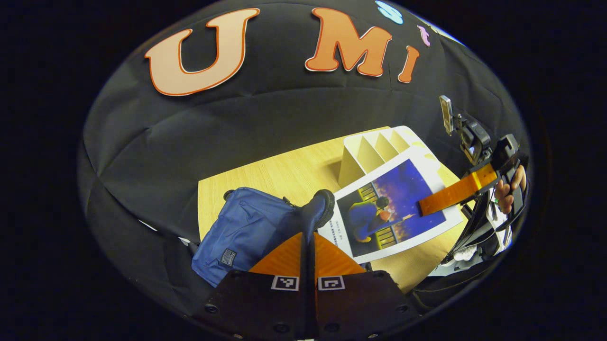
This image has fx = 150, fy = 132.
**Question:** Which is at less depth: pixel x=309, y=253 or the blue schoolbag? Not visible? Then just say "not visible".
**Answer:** From the camera's viewpoint, the closer of pixel x=309, y=253 and the blue schoolbag is pixel x=309, y=253.

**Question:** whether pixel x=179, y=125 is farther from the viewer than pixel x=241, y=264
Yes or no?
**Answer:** Yes.

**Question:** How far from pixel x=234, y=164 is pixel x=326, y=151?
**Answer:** Pixel x=234, y=164 lies at a distance from pixel x=326, y=151 of about 0.398 meters.

